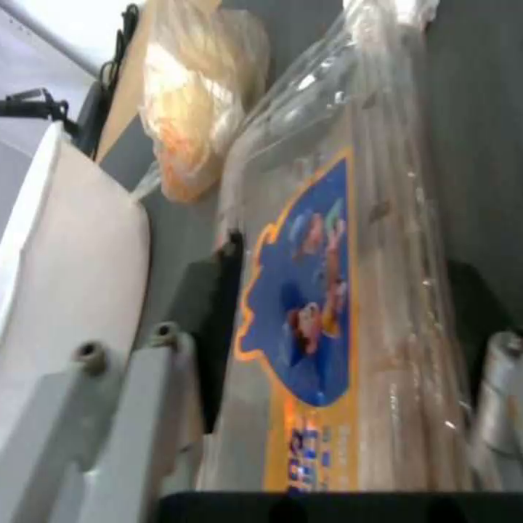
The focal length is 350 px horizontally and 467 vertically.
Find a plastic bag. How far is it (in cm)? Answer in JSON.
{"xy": [205, 60], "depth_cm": 21.9}
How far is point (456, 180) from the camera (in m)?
0.134
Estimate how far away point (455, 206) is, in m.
0.132
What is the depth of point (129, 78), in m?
0.621
